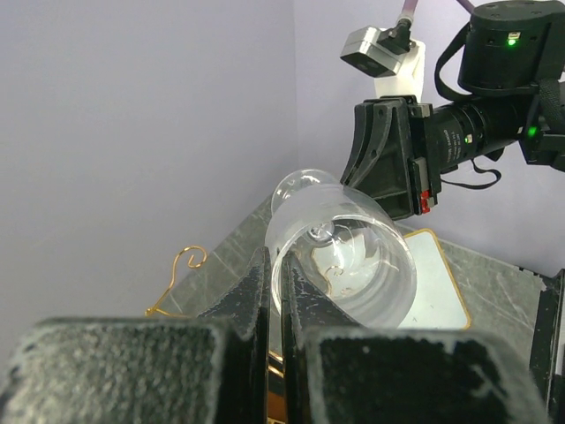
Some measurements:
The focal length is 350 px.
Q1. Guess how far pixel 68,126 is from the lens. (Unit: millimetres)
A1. 481

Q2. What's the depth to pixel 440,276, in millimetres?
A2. 690

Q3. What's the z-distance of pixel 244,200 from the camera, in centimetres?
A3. 93.2

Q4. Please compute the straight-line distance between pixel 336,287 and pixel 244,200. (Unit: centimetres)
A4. 74.2

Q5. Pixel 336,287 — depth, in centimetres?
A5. 20.6

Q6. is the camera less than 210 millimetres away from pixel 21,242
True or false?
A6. false

